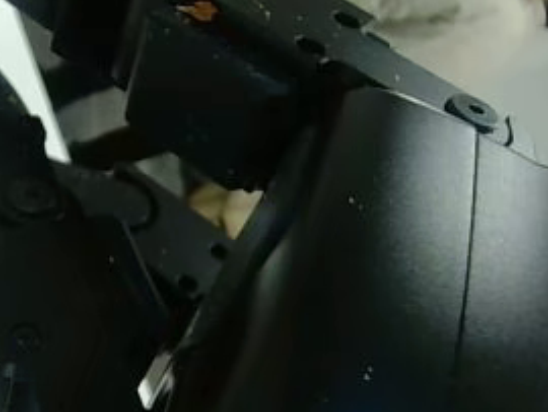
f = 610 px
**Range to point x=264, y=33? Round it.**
About 8 centimeters from the camera.

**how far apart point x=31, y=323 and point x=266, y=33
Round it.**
Close to 5 centimeters.

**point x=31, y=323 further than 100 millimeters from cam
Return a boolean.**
False

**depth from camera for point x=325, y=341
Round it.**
I'd estimate 6 centimeters.

